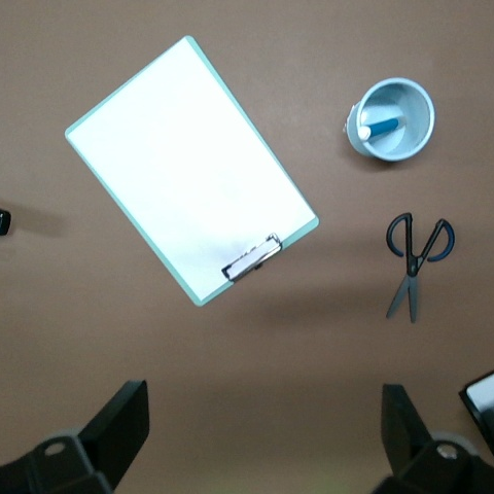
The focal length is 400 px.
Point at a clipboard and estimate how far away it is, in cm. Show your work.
Pixel: (170, 143)
Edges: (126, 83), (256, 268)
Apparent span = sqrt((256 - 126)^2 + (268 - 83)^2) = 226 px
True span: about 30.9 cm
Distance = focal length * true span / apparent span = 400 * 30.9 / 226 = 54.7 cm
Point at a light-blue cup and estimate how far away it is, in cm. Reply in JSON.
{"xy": [389, 126], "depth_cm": 50.9}
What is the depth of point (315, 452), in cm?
63.7
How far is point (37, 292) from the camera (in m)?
0.591
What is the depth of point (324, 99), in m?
0.541
